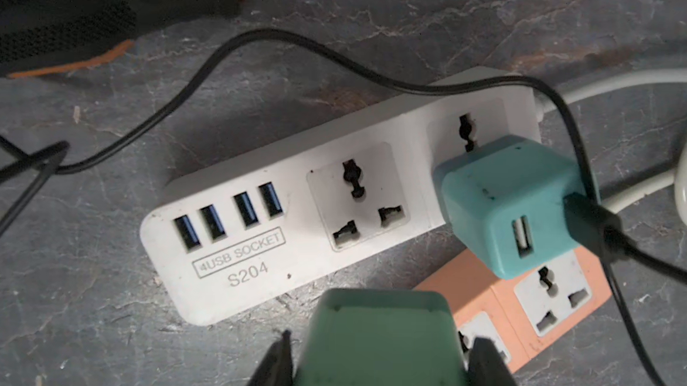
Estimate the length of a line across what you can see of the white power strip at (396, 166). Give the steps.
True span ≈ 15.7 cm
Endpoints: (155, 267), (535, 109)
Span in the image = sqrt((535 - 155)^2 + (267 - 109)^2) = 412 px
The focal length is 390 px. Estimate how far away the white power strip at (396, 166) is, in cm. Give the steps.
Depth = focal length * true span / span in the image = 390 * 15.7 / 412 = 14.9 cm
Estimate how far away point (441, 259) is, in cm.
20.3
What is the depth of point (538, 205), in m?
0.119
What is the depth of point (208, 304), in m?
0.148
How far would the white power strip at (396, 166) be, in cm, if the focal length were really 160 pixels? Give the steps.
Depth = focal length * true span / span in the image = 160 * 15.7 / 412 = 6.1 cm
